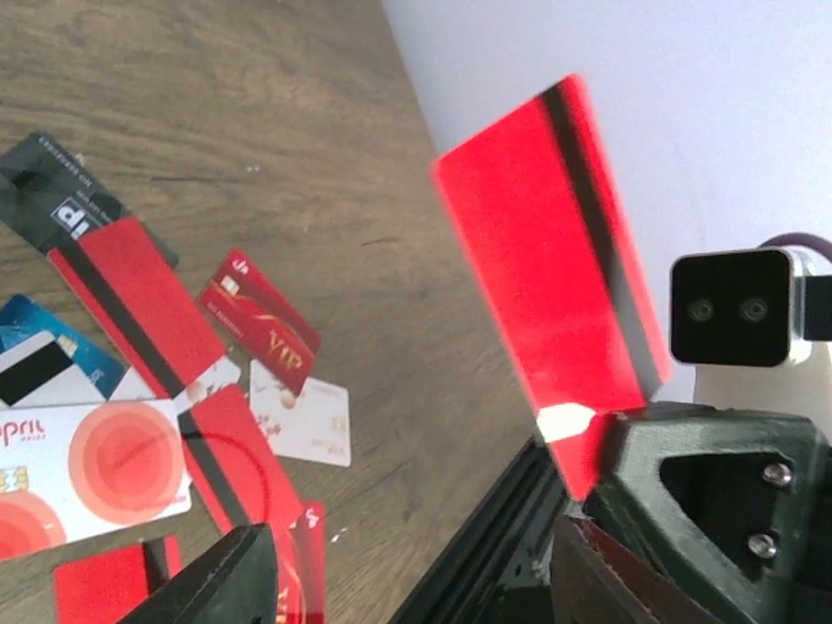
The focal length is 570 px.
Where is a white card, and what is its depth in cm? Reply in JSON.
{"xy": [308, 427], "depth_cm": 35.2}
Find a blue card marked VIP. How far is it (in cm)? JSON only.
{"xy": [23, 317], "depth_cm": 23.0}
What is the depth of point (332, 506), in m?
0.351
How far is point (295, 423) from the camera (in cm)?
34.5
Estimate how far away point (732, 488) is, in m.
0.168
